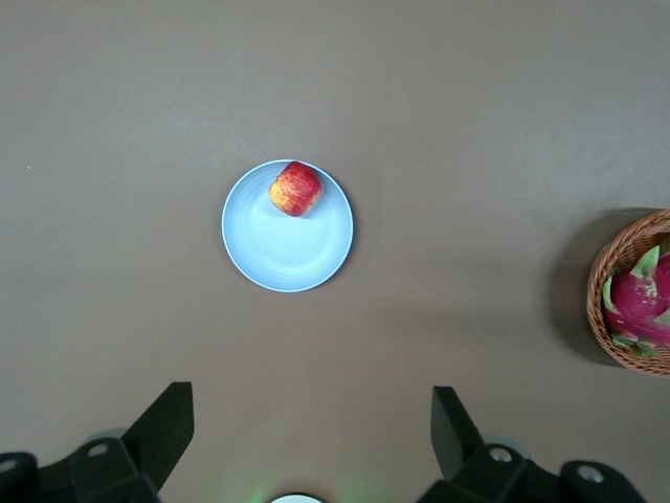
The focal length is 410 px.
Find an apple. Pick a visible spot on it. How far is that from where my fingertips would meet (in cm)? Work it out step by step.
Where the fingertips would meet: at (312, 409), depth ~ 16.4 cm
Apple: at (294, 193), depth ~ 55.2 cm
Forward = object depth - fingertip depth = 55.2 - 16.4 = 38.8 cm
Right of the fingertips ~ -4.9 cm
Down from the fingertips ~ -14.7 cm
Straight-line distance = sqrt(forward**2 + right**2 + down**2) = sqrt(38.8**2 + (-4.9)**2 + (-14.7)**2) = 41.8 cm
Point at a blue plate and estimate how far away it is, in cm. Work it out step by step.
Location: (287, 254)
Edges: (222, 225), (352, 225)
Span in pixels = 352 - 222 = 130 px
Real span ~ 19.7 cm
Distance from the camera = focal length * real span / span in pixels = 410 * 19.7 / 130 = 62.1 cm
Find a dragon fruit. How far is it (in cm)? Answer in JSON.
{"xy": [635, 296], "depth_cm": 53.0}
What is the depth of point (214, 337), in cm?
67.0
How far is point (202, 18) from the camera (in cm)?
59.4
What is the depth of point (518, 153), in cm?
60.0
